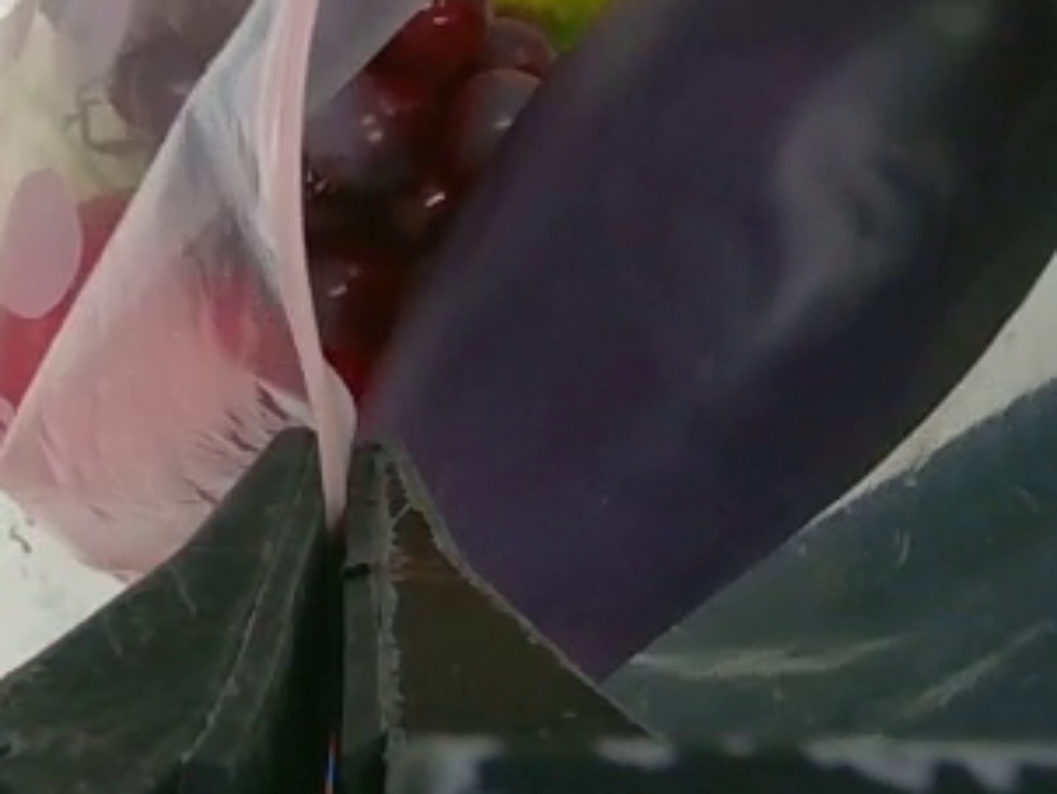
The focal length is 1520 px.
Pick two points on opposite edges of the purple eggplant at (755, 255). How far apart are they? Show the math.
Real size ≈ 7.0 cm
Opposite edges: (555, 70), (927, 415)
Size in pixels = √((927 - 555)² + (415 - 70)²) = 507 px
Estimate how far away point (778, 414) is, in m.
0.19
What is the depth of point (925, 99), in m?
0.19
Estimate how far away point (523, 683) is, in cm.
8.5
